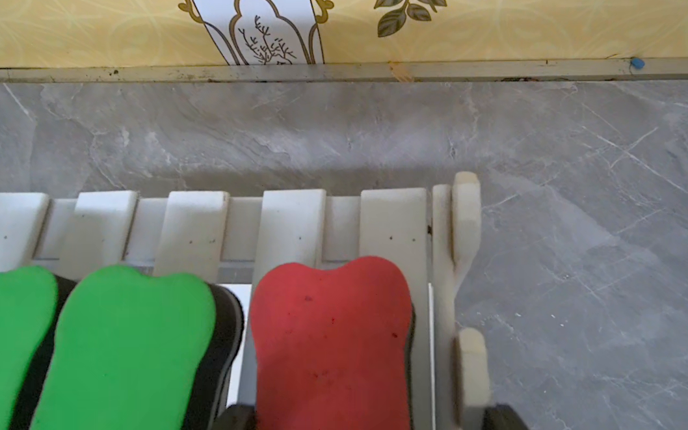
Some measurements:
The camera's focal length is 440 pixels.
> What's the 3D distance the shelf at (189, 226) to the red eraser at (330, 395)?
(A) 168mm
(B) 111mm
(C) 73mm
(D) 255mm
C
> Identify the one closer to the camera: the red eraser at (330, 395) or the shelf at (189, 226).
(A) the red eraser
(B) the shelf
A
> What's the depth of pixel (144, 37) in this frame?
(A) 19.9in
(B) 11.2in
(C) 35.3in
A
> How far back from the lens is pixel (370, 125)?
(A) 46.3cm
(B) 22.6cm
A
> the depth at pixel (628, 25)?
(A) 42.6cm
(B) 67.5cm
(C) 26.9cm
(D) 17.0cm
A
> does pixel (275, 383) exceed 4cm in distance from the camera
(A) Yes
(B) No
A
